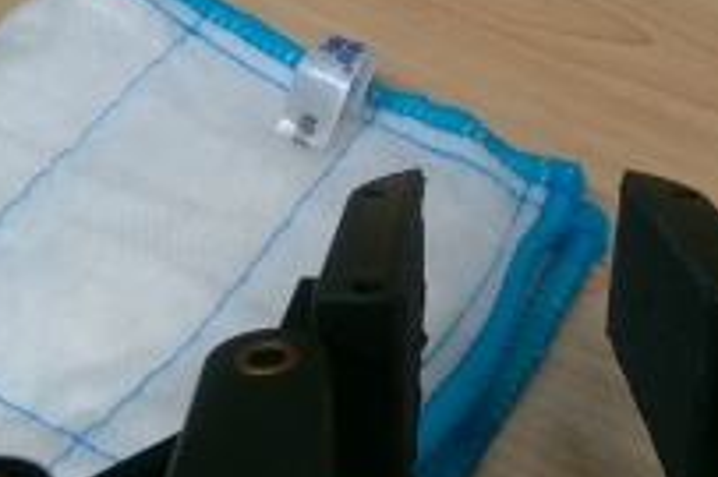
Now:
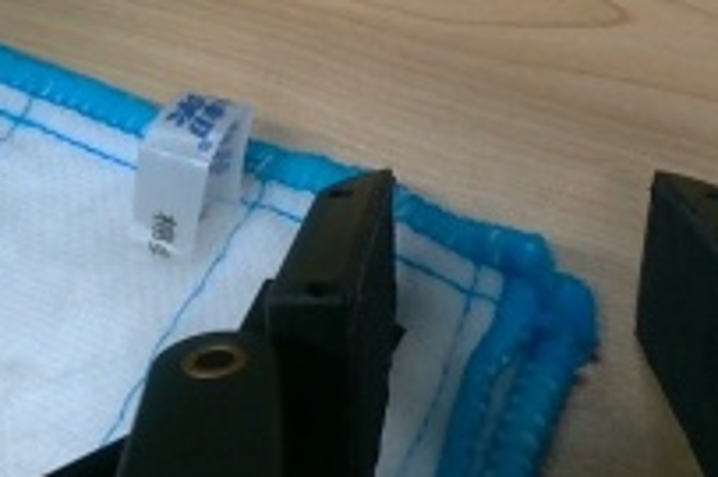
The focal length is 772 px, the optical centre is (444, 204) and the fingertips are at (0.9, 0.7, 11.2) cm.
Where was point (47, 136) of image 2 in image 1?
[212, 47]
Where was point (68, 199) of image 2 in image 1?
[228, 95]
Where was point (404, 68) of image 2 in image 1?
[481, 50]
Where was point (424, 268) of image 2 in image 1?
[493, 175]
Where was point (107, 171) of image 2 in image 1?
[257, 81]
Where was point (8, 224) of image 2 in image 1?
[184, 104]
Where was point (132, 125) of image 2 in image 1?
[278, 53]
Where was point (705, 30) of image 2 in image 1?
[704, 58]
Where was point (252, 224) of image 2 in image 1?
[367, 134]
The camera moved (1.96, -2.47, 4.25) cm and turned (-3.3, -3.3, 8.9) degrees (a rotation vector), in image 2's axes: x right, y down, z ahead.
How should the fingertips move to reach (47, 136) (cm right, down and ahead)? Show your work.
Match in image 1: (212, 47)
Lens distortion: small
Corrected for the turn = (212, 47) rotated by (3.3, 3.3, -8.9) degrees = (232, 38)
Disparity in x = 232 - 47 = 185 px
Pixels from centre = 232 - 444 = -212 px
Depth = (focal length * move right - pixels from centre * move ahead) / disparity = (772 * 1.96 - (-212) * 4.25) / 185 = (1513.12 - (-901)) / 185 = 2414.12 / 185 = 13.0 cm
Right of the camera = (x - centre x) * depth / focal length = (47 - 444) * 13.0 / 772 = -6.7 cm
Down from the camera = (y - centre y) * depth / focal length = (136 - 204) * 13.0 / 772 = -1.1 cm
Offset = (right, down, depth) - fingertips = (-6.7, -1.1, 13.0) - (0.9, 0.7, 11.2) = (-7.6, -1.8, 1.8) cm
Between the fingers? no
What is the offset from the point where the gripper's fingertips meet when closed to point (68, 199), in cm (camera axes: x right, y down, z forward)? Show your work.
Match in image 1: (228, 95)
Lens distortion: small
Corrected for the turn = (228, 95) rotated by (3.3, 3.3, -8.9) degrees = (256, 83)
Disparity in x = 256 - 68 = 188 px
Pixels from centre = 256 - 444 = -188 px
Depth = (focal length * move right - pixels from centre * move ahead) / disparity = (772 * 1.96 - (-188) * 4.25) / 188 = (1513.12 - (-799)) / 188 = 2312.12 / 188 = 12.3 cm
Right of the camera = (x - centre x) * depth / focal length = (68 - 444) * 12.3 / 772 = -6.0 cm
Down from the camera = (y - centre y) * depth / focal length = (199 - 204) * 12.3 / 772 = -0.1 cm
Offset = (right, down, depth) - fingertips = (-6.0, -0.1, 12.3) - (0.9, 0.7, 11.2) = (-6.9, -0.8, 1.1) cm
Between the fingers? no
